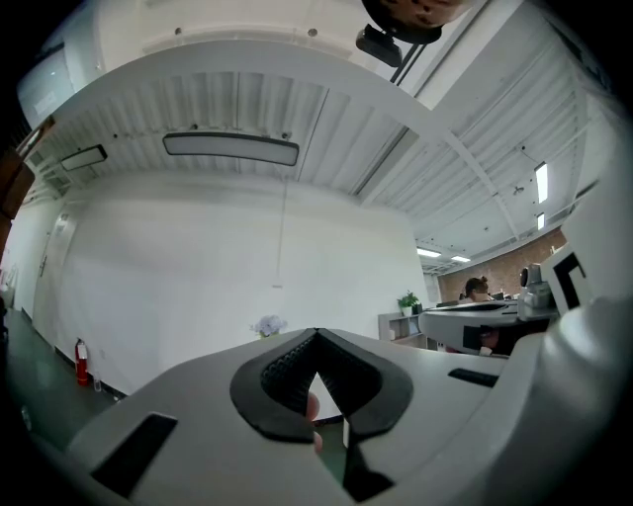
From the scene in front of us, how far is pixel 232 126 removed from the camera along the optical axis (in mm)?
1037

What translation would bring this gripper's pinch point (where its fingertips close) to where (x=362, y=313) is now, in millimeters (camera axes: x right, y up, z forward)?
(447, -551, 1273)

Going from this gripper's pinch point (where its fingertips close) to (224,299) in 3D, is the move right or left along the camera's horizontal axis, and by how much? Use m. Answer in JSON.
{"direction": "left", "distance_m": 0.750}

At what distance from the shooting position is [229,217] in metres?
1.318

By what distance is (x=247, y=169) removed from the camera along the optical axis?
1.544 m

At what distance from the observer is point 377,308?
4.769 feet

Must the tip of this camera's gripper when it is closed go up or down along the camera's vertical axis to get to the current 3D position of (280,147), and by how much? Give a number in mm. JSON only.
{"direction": "up", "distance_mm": 868}

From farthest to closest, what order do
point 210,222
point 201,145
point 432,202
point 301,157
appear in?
1. point 432,202
2. point 301,157
3. point 210,222
4. point 201,145

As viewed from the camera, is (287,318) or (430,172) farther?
(430,172)

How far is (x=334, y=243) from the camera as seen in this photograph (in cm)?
158.2

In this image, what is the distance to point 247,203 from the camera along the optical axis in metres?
1.435

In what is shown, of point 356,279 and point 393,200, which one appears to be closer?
point 356,279

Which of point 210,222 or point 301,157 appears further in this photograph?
point 301,157

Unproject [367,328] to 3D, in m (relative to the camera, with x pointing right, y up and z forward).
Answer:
(0.502, -0.749, 1.340)

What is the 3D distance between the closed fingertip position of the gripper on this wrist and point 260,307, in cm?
118.6

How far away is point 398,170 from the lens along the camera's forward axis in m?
1.335

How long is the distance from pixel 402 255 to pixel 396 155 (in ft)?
4.098

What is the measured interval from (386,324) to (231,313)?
1405mm

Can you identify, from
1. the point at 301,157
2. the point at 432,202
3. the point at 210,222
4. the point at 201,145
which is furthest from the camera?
the point at 432,202

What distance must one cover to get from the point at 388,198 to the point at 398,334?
182.5 cm

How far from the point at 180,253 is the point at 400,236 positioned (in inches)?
102.75

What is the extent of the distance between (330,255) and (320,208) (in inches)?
23.52

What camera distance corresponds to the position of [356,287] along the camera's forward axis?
4.830ft

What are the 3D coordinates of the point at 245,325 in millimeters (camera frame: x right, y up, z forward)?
(-556, -572, 1040)

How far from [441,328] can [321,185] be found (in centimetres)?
197.8

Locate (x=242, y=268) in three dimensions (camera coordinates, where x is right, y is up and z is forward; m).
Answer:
(-0.632, -0.131, 1.196)

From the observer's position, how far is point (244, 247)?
126.5 centimetres
